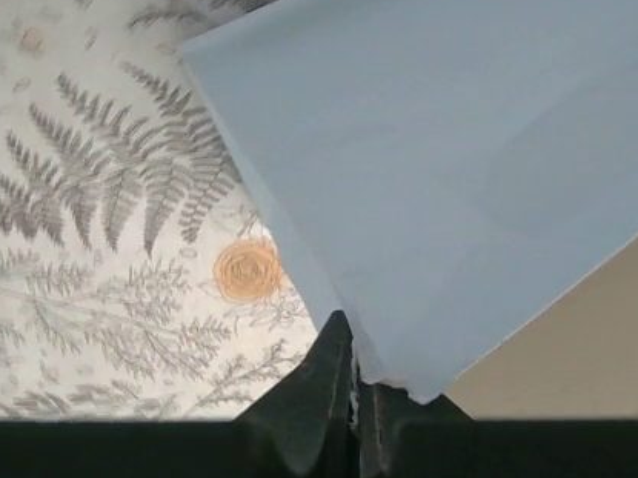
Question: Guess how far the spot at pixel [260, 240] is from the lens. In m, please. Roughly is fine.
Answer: 0.38 metres

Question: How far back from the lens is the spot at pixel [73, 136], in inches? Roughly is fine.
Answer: 13 inches

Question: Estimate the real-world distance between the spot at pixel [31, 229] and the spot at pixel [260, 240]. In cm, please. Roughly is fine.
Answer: 12 centimetres

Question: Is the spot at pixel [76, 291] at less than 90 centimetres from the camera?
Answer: yes

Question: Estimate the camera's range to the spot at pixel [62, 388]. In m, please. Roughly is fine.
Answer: 0.38 metres

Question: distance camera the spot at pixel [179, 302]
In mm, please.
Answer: 379 millimetres

